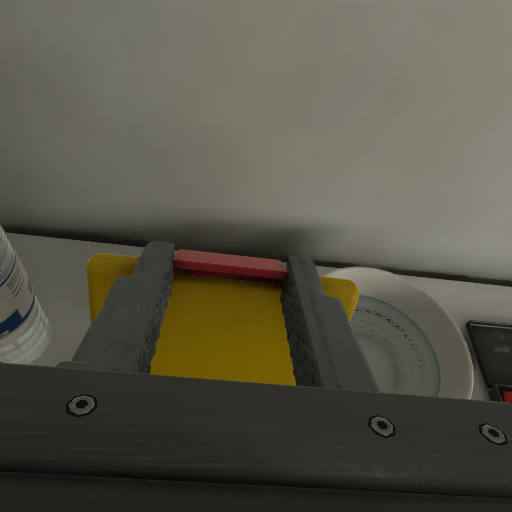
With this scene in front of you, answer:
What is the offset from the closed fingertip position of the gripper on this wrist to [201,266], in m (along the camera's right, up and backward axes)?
(-0.010, 0.002, 0.012)

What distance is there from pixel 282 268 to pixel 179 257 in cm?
4.0

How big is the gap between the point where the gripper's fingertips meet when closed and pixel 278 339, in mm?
46

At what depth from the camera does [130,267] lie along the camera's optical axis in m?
0.167

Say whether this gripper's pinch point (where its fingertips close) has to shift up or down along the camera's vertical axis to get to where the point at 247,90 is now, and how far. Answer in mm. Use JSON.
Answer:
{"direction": "up", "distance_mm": 131}

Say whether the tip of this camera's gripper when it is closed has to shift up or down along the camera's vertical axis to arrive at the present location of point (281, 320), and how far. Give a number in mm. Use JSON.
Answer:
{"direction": "down", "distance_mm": 22}

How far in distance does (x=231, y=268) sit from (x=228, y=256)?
0.060 ft

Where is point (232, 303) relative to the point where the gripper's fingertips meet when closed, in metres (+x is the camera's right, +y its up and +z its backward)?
(0.000, -0.014, -0.013)

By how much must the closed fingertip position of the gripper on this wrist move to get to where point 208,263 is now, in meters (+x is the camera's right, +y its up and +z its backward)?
(-0.007, 0.003, 0.012)

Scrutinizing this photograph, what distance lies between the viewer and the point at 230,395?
0.238 feet

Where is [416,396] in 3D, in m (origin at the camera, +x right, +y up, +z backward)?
(0.031, -0.027, -0.079)

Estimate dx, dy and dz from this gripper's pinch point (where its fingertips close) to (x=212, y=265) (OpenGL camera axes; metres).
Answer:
(-0.005, 0.003, 0.012)

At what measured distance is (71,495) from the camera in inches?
2.06

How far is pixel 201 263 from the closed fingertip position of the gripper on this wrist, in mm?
16

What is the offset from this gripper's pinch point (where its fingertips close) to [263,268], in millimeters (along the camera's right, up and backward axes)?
(13, 1, 8)

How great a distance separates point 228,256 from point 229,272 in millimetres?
18

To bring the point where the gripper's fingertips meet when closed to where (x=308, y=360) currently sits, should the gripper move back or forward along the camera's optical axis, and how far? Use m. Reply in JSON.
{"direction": "back", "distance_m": 0.051}

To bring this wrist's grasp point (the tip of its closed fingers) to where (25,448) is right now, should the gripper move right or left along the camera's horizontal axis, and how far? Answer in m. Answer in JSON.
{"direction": "left", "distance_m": 0.022}

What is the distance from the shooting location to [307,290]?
0.452 ft

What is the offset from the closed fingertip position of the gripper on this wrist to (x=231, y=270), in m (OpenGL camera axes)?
(0.001, 0.001, 0.011)
